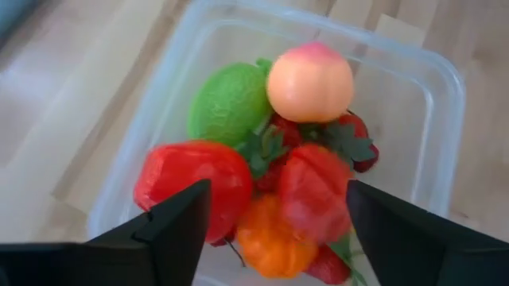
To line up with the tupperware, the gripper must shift right.
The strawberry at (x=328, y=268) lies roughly 8.5 centimetres from the fingertips.
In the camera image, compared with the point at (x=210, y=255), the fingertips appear higher.
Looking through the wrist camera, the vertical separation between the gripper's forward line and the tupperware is 1.6 centimetres up.
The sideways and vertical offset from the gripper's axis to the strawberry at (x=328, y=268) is 3.5 centimetres right and 7.2 centimetres down.
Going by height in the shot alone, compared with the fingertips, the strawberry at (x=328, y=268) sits lower.
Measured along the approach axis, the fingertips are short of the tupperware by 12.1 centimetres.
